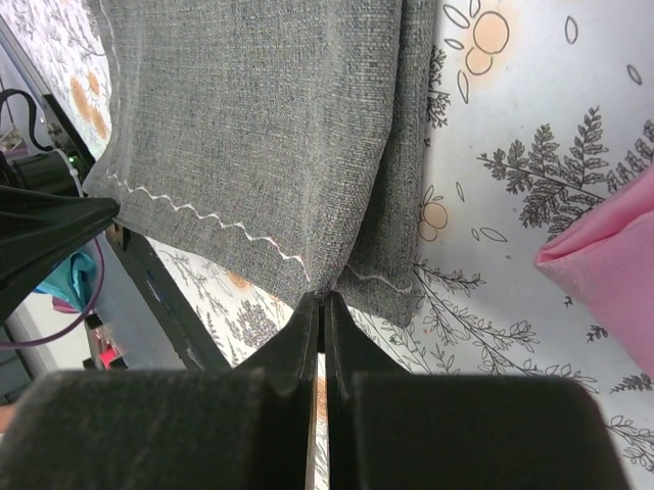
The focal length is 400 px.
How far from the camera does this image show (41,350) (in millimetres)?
2007

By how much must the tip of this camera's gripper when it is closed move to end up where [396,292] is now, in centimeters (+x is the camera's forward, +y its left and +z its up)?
(1.8, -3.0, 0.1)

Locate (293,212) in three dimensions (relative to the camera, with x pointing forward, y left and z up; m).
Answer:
(0.178, 0.015, 0.016)

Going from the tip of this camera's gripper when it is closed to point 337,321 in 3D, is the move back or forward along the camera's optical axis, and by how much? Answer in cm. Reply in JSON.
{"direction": "back", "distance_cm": 3.9}

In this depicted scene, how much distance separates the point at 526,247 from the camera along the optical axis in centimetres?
12.6

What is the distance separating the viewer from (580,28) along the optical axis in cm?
9.6

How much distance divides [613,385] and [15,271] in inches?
10.49

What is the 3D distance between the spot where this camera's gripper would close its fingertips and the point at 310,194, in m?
0.041

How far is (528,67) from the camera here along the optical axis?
0.107m

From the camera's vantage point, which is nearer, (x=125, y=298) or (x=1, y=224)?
(x=1, y=224)

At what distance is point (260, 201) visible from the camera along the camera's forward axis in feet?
0.632

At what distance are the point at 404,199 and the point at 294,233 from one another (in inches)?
2.15

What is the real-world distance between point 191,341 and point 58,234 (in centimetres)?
21.8

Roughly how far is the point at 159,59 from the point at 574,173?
211 millimetres

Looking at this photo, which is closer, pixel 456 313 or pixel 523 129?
pixel 523 129

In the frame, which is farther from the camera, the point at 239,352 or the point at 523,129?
the point at 239,352

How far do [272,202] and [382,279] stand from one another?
0.205 ft

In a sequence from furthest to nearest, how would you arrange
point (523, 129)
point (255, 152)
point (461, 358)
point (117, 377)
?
point (255, 152) → point (461, 358) → point (523, 129) → point (117, 377)

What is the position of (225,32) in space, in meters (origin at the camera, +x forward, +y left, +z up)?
(0.182, 0.047, 0.099)

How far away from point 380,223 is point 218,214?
0.100 meters

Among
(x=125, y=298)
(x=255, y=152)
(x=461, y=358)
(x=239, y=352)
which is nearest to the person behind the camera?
(x=461, y=358)

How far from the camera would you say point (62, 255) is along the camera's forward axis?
0.231 meters

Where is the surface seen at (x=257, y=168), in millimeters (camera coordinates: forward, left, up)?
(188, 33, 38)

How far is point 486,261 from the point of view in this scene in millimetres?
138

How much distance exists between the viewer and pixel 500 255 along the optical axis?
0.134 m

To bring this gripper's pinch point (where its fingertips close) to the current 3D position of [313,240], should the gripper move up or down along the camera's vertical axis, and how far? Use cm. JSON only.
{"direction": "up", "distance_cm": 2.2}

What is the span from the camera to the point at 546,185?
0.378 feet
